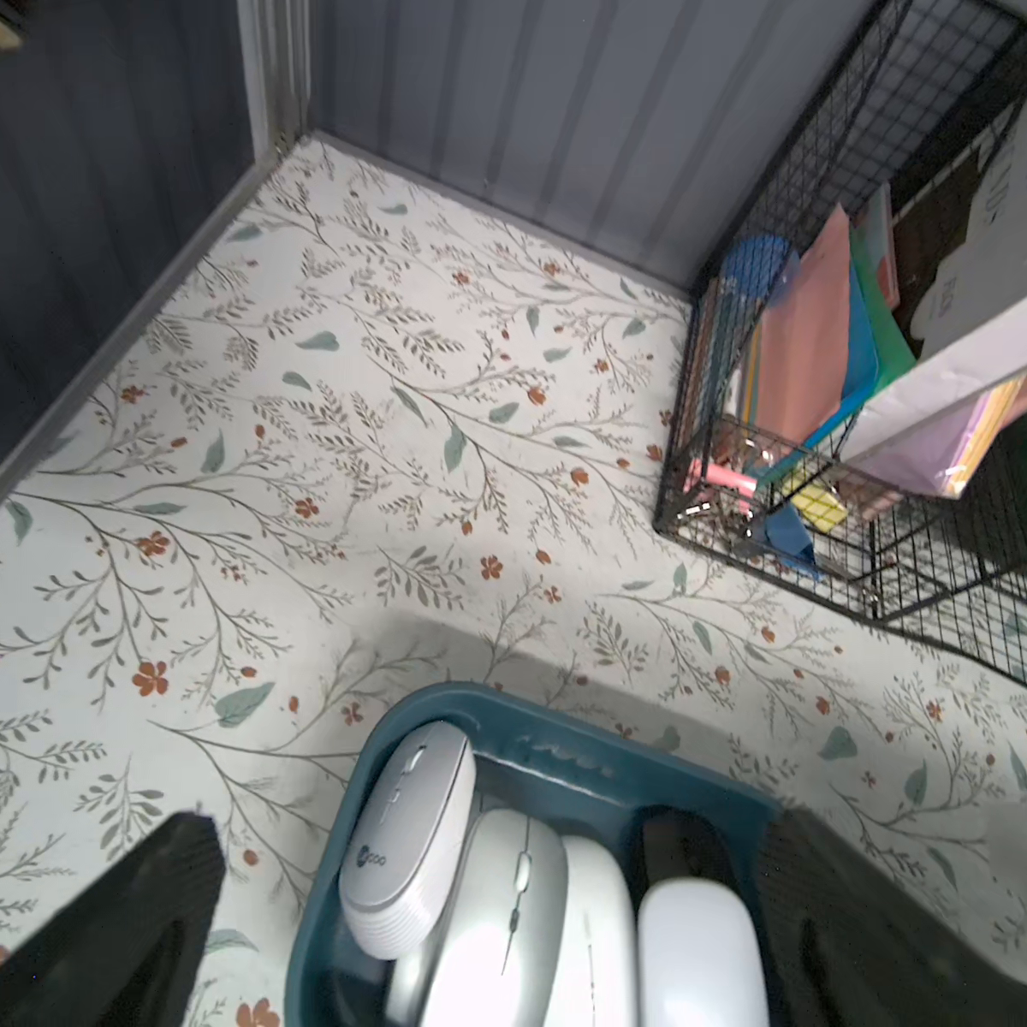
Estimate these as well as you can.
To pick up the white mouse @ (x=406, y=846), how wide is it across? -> Looks like 4.3 centimeters.
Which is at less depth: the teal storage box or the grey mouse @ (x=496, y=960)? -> the grey mouse
